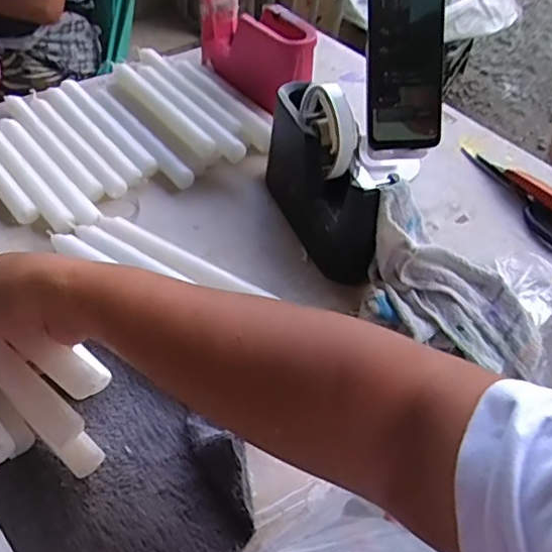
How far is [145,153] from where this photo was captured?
61.4 centimetres

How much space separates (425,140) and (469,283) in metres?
0.18

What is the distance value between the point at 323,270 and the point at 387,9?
0.849 ft

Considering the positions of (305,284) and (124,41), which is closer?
(305,284)

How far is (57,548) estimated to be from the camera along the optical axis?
335 millimetres

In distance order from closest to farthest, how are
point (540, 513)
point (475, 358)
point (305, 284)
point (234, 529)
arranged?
point (540, 513) < point (234, 529) < point (475, 358) < point (305, 284)

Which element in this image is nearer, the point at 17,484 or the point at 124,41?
the point at 17,484

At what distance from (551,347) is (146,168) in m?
0.44

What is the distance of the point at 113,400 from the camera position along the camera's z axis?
0.41 metres

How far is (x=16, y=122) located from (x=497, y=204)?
1.739 feet

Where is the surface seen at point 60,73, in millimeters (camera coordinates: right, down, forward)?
(-440, -413, 1162)

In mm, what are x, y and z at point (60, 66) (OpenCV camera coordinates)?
(-437, -424, 1155)

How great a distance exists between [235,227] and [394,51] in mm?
231

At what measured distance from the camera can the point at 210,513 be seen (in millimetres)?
361

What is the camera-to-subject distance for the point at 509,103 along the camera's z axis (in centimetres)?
231.7

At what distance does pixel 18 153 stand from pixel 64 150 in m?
0.04

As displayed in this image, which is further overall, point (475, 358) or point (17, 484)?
point (475, 358)

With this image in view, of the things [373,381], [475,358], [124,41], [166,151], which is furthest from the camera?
[124,41]

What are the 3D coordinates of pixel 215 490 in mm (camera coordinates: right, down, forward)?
(-40, 142, 370)

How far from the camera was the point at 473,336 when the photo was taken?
0.46m

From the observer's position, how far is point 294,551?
390 millimetres

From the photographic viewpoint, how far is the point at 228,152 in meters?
0.61

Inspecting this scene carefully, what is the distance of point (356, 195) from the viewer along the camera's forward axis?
0.46 m
